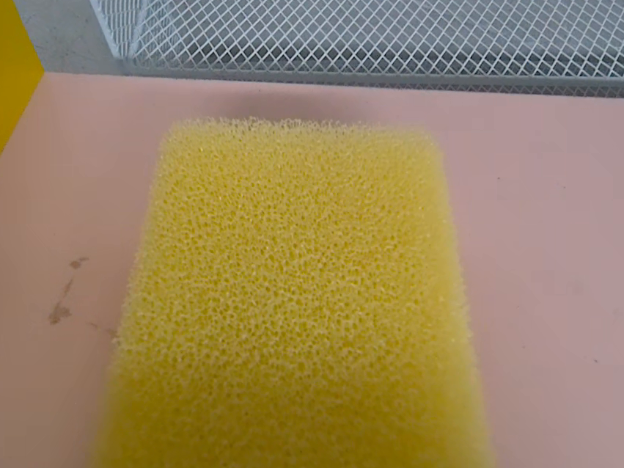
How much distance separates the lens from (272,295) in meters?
0.098

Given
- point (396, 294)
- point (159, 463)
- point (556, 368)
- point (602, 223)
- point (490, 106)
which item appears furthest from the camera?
point (490, 106)

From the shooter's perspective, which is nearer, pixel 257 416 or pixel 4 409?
pixel 257 416

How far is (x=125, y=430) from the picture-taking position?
8.0 cm

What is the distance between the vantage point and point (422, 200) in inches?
4.53

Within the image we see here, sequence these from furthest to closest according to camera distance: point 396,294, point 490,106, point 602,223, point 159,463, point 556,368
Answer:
point 490,106, point 602,223, point 556,368, point 396,294, point 159,463

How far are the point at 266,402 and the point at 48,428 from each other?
57 mm

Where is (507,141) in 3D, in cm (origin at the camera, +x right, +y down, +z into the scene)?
(6.2, -2.7, 16.4)

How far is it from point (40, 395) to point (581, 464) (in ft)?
0.401

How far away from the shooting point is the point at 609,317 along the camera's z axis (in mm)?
129

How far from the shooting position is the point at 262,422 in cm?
8.3

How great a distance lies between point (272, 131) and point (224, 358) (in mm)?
59

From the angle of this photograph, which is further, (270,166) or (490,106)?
(490,106)

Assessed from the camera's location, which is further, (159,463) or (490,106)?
(490,106)

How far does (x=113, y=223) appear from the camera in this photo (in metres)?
0.139

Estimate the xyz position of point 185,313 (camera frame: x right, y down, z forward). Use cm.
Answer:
(-2.5, 1.5, 9.4)

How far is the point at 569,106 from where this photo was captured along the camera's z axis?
17.4cm

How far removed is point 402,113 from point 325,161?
0.060 m

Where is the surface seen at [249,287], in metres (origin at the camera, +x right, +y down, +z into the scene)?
(-0.013, 0.010, 0.099)

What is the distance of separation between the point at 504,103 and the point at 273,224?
0.349ft

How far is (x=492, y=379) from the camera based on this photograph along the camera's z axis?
0.118 metres

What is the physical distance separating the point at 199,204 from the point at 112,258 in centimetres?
3.8

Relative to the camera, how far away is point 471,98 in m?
0.176
